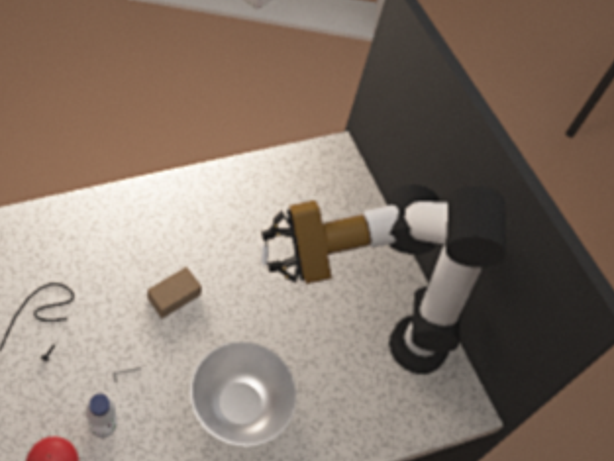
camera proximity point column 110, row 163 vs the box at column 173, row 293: box at column 173, row 293
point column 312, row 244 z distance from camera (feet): 4
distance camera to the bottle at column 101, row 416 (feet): 4
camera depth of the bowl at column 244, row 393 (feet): 4
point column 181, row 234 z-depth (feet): 5
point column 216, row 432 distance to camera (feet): 4
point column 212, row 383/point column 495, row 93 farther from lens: point column 495, row 93
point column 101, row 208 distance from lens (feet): 5
